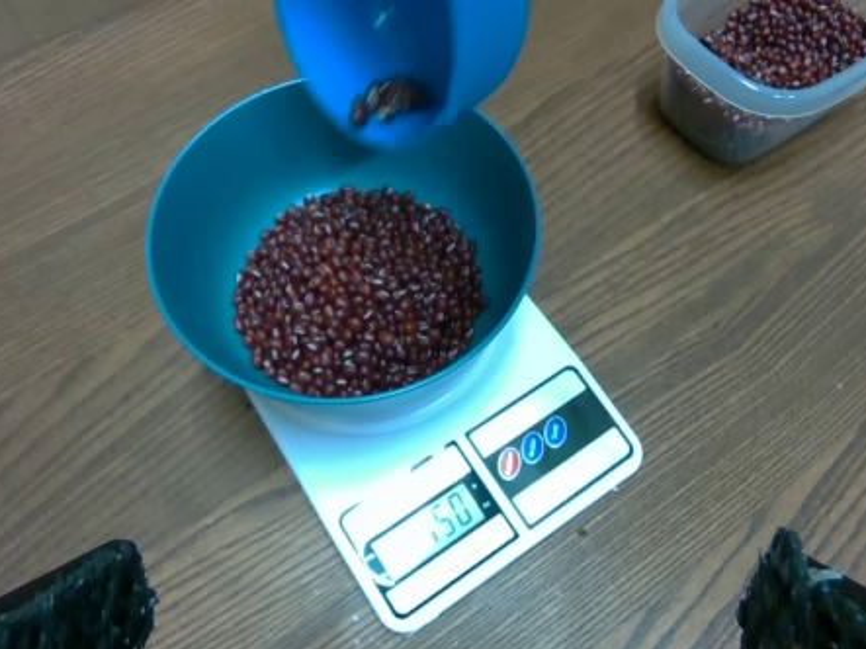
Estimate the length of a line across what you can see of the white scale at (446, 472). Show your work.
True size ≈ 15.2 cm
Edge pixels: (320, 519), (584, 366)
Apparent size = sqrt((584 - 320)^2 + (519 - 366)^2) = 305 px
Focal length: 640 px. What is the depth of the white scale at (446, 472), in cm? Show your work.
Distance from the camera = focal length * true size / apparent size = 640 * 15.2 / 305 = 31.9 cm
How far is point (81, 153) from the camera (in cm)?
41.4
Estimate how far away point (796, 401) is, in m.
0.348
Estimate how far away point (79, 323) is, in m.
0.363
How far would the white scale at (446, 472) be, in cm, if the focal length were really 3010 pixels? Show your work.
Distance from the camera = focal length * true size / apparent size = 3010 * 15.2 / 305 = 150.0 cm
